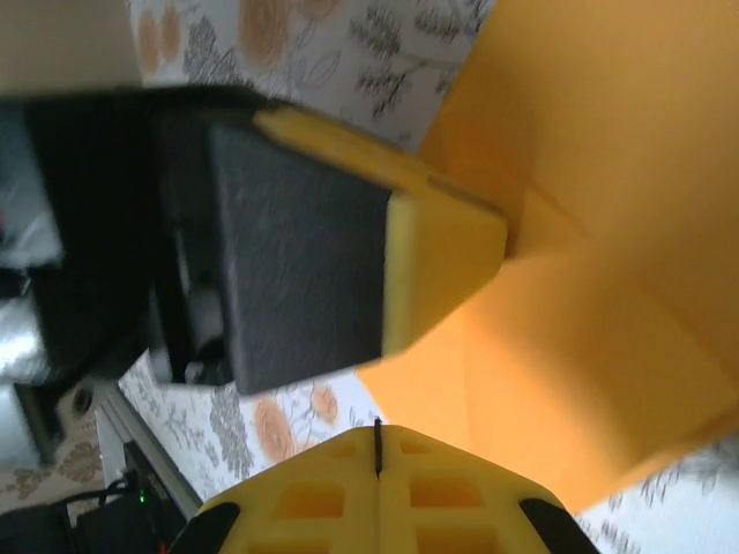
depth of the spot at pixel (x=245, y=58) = 20 centimetres
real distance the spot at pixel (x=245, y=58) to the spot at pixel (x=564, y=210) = 16 centimetres
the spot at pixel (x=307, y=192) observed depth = 8 centimetres
